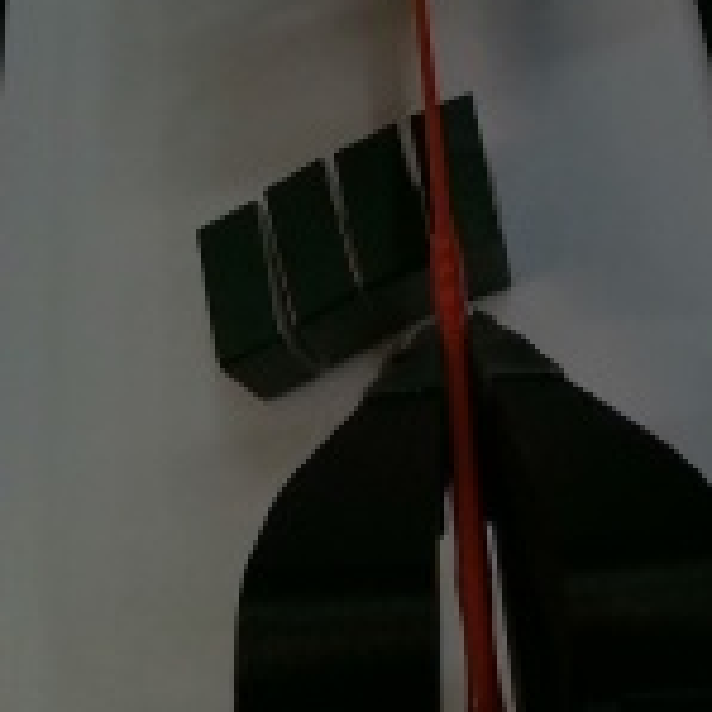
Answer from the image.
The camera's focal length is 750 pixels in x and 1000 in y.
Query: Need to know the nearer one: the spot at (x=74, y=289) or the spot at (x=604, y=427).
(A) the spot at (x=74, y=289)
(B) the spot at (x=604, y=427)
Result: (B) the spot at (x=604, y=427)
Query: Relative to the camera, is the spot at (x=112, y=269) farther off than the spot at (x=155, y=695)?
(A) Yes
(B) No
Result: (A) Yes
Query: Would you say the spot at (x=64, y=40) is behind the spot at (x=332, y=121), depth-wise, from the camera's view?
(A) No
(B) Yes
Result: (B) Yes
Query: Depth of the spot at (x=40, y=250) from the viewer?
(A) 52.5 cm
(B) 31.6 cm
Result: (B) 31.6 cm
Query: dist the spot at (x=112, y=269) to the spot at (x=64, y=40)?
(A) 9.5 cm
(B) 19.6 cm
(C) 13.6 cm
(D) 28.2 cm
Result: (A) 9.5 cm
